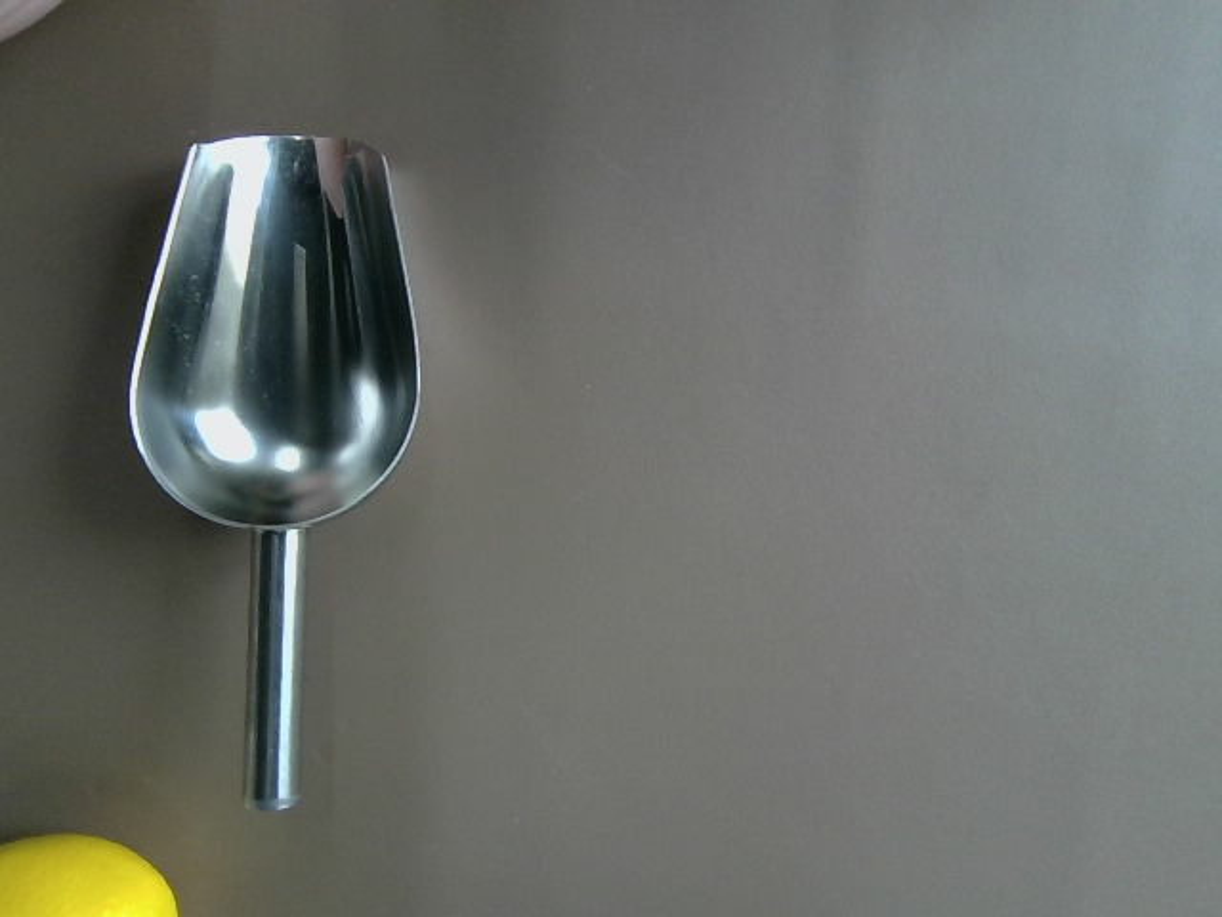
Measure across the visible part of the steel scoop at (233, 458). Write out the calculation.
Actual size ≈ 8.2 cm
Opposite edges: (135, 435), (373, 491)
Size in pixels = √((373 − 135)² + (491 − 435)²) = 244 px
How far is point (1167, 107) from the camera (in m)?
0.359
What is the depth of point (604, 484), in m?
0.356
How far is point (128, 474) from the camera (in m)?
0.344
